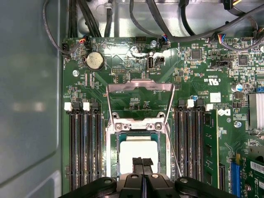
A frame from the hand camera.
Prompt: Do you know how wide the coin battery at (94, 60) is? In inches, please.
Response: 0.8 in

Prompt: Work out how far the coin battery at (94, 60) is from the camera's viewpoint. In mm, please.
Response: 191 mm

